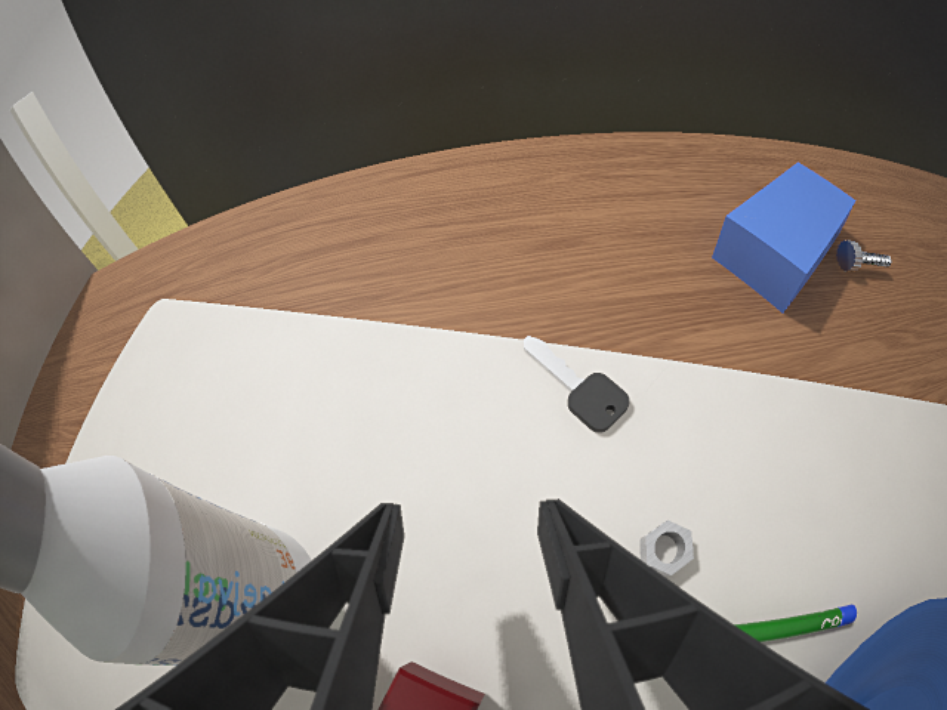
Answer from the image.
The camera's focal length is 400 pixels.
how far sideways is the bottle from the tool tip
Left by 7.0 cm.
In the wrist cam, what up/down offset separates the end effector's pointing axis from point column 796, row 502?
Down by 2.1 cm.
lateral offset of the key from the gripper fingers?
Right by 4.3 cm.
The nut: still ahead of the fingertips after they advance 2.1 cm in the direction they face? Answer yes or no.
No.
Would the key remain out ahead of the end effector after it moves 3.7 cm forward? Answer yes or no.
Yes.
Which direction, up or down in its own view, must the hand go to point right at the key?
Up.
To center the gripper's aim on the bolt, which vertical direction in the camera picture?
Up.
